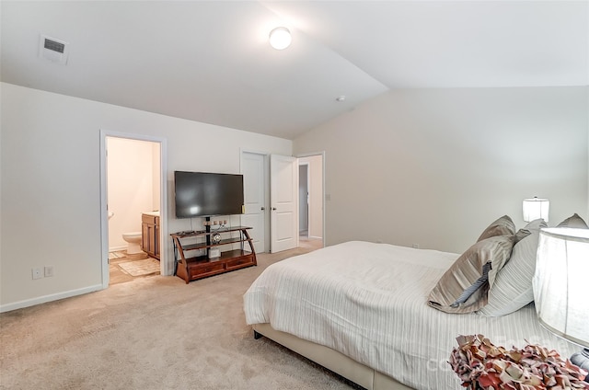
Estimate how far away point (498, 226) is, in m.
1.965
